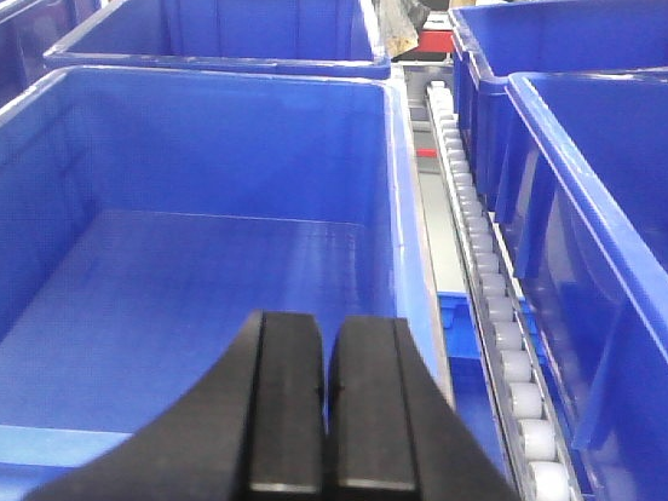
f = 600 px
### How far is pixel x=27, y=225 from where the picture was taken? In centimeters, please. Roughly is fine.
49

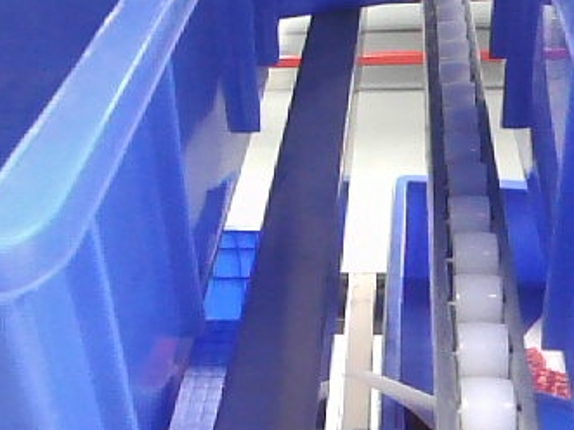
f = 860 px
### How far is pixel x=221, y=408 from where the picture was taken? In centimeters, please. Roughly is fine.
34

